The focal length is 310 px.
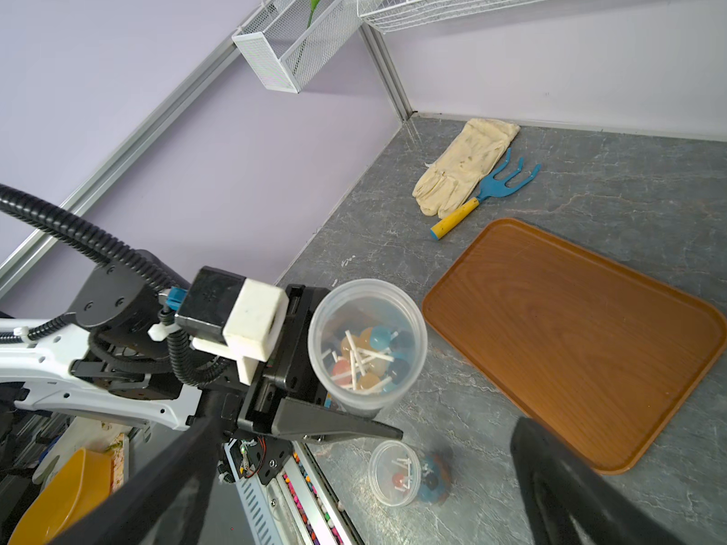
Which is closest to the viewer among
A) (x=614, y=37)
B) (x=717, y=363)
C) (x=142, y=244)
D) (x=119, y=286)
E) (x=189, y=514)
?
(x=189, y=514)

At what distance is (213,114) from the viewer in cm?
61.3

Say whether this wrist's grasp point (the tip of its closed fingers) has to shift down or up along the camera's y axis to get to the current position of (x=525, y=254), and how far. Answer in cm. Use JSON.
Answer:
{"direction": "up", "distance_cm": 7.6}

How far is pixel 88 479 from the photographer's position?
65.5 cm

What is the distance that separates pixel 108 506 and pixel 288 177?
74.8 cm

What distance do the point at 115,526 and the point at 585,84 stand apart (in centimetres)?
69.7

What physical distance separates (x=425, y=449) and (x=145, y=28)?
77.5cm

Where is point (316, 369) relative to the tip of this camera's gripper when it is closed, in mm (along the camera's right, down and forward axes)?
(-22, -6, 47)

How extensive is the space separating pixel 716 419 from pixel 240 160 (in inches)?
31.88

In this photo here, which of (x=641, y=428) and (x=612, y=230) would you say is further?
(x=612, y=230)

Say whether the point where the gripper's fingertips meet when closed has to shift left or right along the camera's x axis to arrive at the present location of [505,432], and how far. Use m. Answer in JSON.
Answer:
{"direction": "right", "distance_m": 0.177}

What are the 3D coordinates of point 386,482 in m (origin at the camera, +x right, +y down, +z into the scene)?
(0.024, 0.201, 0.319)

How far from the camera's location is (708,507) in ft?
0.930

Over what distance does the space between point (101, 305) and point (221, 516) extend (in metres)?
0.505

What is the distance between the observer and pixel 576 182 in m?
0.501

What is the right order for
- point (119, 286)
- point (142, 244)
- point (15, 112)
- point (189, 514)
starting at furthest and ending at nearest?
point (142, 244) → point (15, 112) → point (119, 286) → point (189, 514)

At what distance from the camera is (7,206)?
14.7cm

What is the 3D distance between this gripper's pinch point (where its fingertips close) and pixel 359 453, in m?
0.420

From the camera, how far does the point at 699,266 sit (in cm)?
36.8

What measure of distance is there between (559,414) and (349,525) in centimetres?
31.0

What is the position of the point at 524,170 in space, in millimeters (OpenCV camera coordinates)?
(298, -176, 562)

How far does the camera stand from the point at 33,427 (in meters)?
0.958

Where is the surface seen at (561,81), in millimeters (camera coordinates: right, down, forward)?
(345, -311, 525)

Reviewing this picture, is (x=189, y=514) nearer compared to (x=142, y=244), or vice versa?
(x=189, y=514)

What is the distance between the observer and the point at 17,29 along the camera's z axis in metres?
0.438

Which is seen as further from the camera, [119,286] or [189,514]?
[119,286]

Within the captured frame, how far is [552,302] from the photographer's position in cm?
42.8
